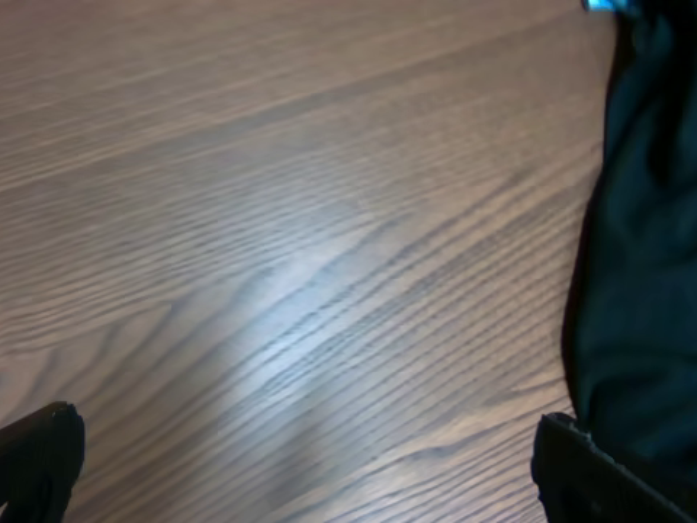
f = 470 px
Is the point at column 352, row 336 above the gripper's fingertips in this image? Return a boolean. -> True
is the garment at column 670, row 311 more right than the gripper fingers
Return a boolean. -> True
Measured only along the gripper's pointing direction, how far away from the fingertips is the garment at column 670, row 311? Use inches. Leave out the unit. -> 7.0
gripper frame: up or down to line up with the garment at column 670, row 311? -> down
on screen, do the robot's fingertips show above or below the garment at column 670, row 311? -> Below
